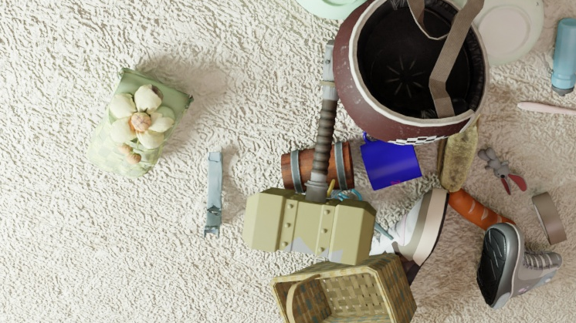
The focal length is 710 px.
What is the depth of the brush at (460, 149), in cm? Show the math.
Edge pixels: (479, 115), (448, 192)
True span across the view ~ 13.9 cm
Apparent span = sqrt((479 - 448)**2 + (192 - 115)**2) = 83 px
Distance from the camera = focal length * true span / apparent span = 710 * 13.9 / 83 = 118.9 cm
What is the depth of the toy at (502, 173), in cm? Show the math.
Edge pixels: (486, 147), (525, 191)
True span across the view ~ 10.2 cm
Apparent span = sqrt((525 - 486)**2 + (191 - 147)**2) = 59 px
Distance from the camera = focal length * true span / apparent span = 710 * 10.2 / 59 = 122.7 cm
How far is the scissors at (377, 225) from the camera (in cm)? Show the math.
Edge pixels: (330, 191), (393, 238)
True span across the view ~ 13.2 cm
Apparent span = sqrt((393 - 330)**2 + (238 - 191)**2) = 79 px
Distance from the camera = focal length * true span / apparent span = 710 * 13.2 / 79 = 118.6 cm
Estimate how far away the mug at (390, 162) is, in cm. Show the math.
Edge pixels: (366, 134), (383, 188)
True span across the view ~ 9.3 cm
Apparent span = sqrt((383 - 366)**2 + (188 - 134)**2) = 57 px
Distance from the camera = focal length * true span / apparent span = 710 * 9.3 / 57 = 115.8 cm
